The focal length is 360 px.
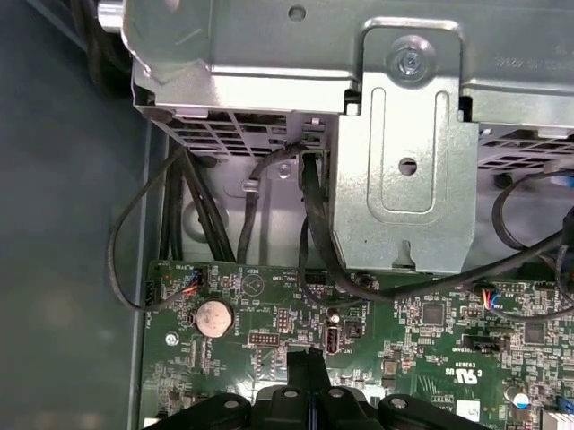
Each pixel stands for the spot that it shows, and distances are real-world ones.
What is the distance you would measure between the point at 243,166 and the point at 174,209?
50mm

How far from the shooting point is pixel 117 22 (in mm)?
109

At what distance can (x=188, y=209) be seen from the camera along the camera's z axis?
21.9cm

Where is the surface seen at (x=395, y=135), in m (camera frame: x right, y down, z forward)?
(0.037, -0.028, 0.121)

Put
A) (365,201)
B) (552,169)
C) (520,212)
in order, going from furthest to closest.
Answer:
(520,212), (552,169), (365,201)

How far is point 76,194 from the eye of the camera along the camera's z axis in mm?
137

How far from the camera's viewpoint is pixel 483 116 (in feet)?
0.402

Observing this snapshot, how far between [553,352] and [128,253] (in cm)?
23.9

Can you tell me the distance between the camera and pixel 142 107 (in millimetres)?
129

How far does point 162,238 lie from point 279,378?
0.106m

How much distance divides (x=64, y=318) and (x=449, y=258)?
0.142 metres

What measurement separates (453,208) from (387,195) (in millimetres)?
23

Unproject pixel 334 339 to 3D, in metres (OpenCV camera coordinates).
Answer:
(0.026, 0.064, 0.188)

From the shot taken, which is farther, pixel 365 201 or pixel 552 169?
pixel 552 169

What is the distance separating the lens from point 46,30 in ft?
0.382

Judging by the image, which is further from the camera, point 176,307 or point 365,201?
point 176,307

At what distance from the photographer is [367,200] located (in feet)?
0.395

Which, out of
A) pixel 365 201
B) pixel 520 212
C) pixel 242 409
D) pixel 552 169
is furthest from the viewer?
pixel 520 212

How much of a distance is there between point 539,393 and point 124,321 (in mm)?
231

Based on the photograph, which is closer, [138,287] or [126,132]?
[126,132]

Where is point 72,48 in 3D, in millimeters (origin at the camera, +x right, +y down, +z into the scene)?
(-78, -63, 129)

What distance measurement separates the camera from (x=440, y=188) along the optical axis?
0.120 metres

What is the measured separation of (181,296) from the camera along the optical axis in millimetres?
202
